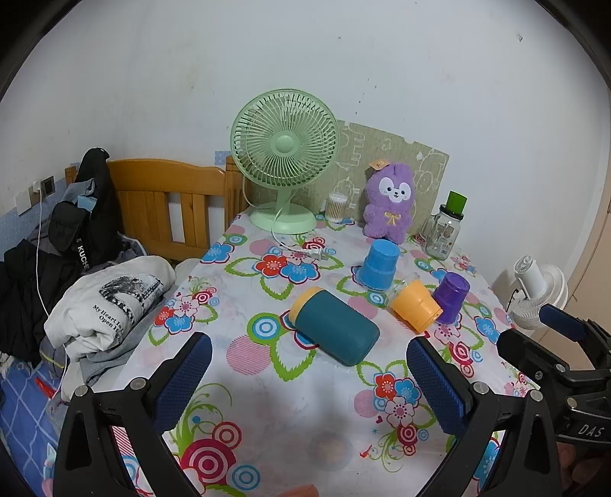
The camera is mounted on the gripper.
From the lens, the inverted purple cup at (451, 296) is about 341 mm away.
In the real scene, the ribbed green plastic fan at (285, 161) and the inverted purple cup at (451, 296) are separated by 392 mm, point to point.
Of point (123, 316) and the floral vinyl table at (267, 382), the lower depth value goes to the floral vinyl table at (267, 382).
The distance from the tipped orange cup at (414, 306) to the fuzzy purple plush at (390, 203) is 327 mm.
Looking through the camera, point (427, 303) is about 326 mm away.
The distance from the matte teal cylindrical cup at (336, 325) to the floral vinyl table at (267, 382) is 106 mm.
